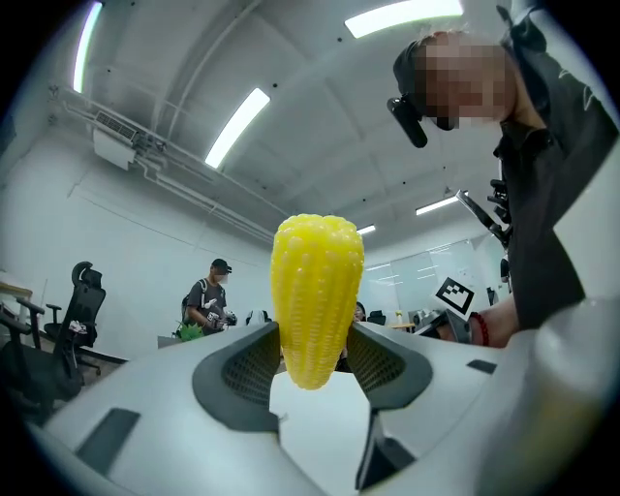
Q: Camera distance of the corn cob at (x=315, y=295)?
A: 6.4 cm.
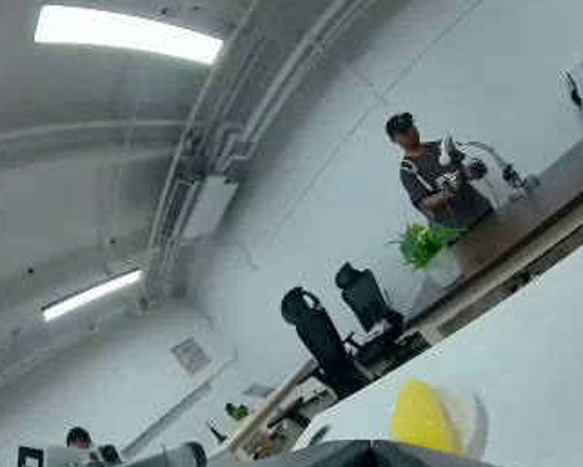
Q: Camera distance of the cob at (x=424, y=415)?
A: 18.2 cm.
